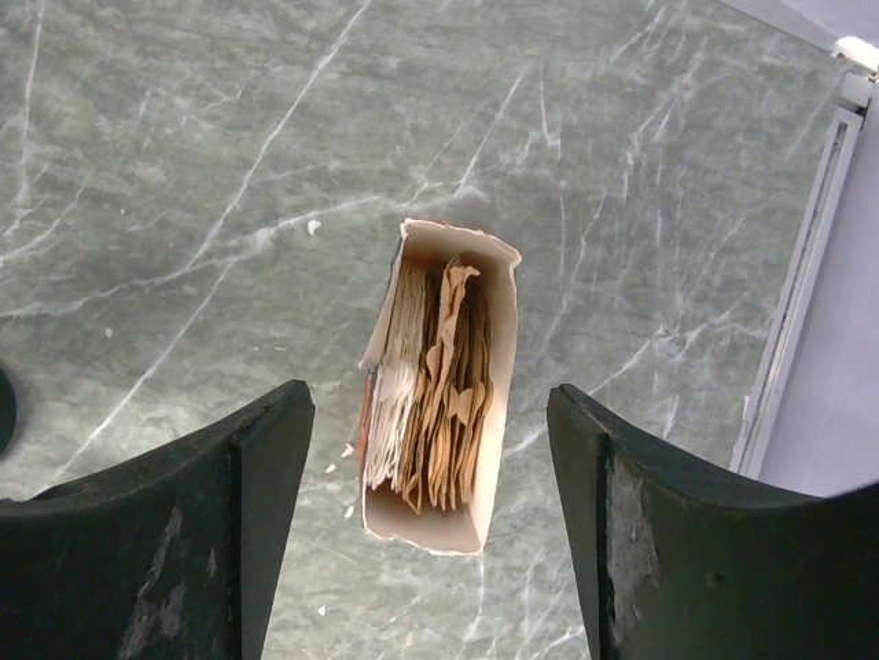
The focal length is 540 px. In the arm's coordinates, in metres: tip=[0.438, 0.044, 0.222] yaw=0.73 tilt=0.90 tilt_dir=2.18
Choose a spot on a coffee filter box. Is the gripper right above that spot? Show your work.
Coffee filter box: at (441, 349)
Where the gripper would land: (411, 363)
Gap right in the image ≈ 0.012 m
Gap up in the image ≈ 0.007 m
Image right, in the arm's axes = (cos(yaw), sin(yaw)) = (cos(0.73), sin(0.73)) = (0.745, 0.667)
Image up, in the arm's axes = (-sin(yaw), cos(yaw)) = (-0.667, 0.745)
Move = gap right × image right + gap up × image up = 0.012 × (0.745, 0.667) + 0.007 × (-0.667, 0.745) = (0.004, 0.013) m
Target = tip + move = (0.438, 0.044) + (0.004, 0.013) = (0.442, 0.057) m
Distance to move = √(0.004² + 0.013²) = 0.014 m
Lined up (within 0.02 m)? 0.014 < 0.02, so yes
